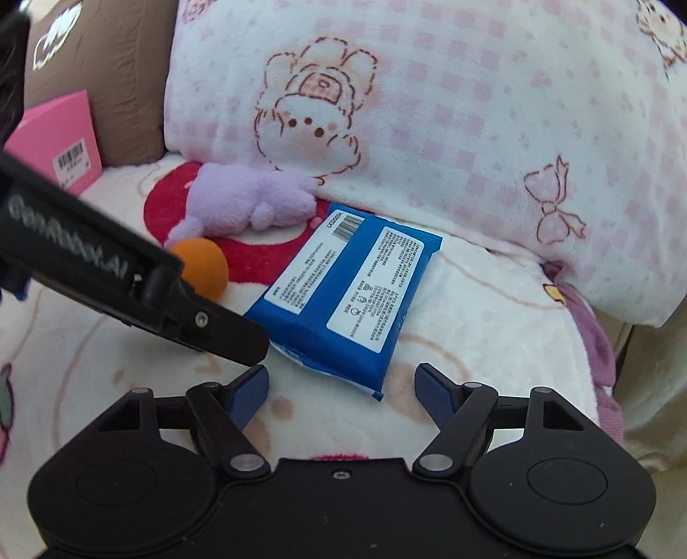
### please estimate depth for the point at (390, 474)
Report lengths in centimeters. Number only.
5.3

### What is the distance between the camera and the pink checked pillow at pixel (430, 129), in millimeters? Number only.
214

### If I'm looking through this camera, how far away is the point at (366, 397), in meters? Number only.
0.151

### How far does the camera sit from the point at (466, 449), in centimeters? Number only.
6.0

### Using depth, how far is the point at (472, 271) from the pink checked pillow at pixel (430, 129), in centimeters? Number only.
11.3

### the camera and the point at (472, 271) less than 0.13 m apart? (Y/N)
N

